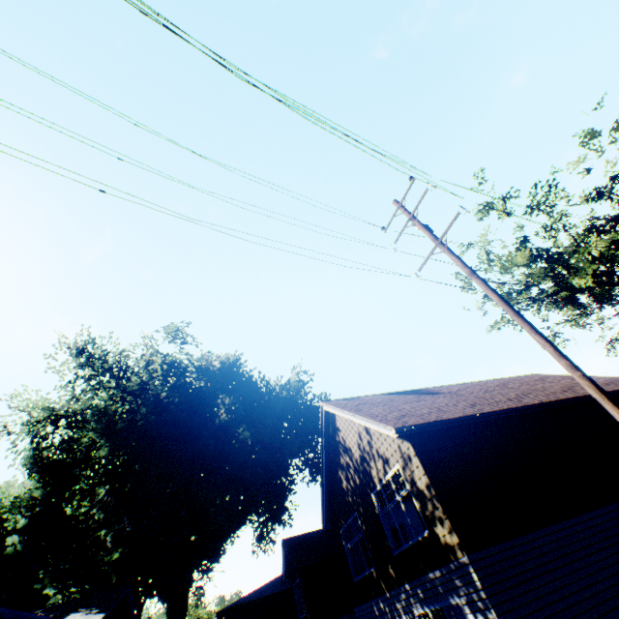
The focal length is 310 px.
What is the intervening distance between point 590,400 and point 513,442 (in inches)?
207

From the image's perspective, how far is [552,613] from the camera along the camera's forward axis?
738 centimetres

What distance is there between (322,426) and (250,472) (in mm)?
19916

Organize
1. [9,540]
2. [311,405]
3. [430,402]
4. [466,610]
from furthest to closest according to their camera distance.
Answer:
1. [311,405]
2. [9,540]
3. [430,402]
4. [466,610]

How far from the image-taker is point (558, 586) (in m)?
7.82

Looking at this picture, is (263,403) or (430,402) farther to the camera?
(263,403)

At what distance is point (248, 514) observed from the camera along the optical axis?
2914cm

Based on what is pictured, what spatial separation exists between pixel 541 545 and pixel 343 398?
9621 mm

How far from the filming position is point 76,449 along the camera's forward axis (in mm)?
23500

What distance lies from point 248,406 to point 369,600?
21346 millimetres

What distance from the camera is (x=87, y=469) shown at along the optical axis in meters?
23.6

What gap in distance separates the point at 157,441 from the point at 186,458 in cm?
308

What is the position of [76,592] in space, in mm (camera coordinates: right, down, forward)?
(-15889, 19324, 21141)

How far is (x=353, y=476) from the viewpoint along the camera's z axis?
46.1 ft

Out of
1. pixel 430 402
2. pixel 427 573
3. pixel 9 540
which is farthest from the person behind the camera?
pixel 9 540

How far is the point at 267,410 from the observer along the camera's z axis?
107 ft

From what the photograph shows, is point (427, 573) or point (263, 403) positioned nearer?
point (427, 573)

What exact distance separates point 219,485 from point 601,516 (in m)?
27.6

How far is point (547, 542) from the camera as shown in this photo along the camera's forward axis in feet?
28.1

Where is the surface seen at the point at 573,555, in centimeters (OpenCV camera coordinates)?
(717, 670, 842)

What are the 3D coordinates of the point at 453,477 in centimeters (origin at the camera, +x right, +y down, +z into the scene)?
(438, 512, 945)

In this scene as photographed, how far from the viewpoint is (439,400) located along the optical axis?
14.1 metres

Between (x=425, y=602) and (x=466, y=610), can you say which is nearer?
(x=466, y=610)
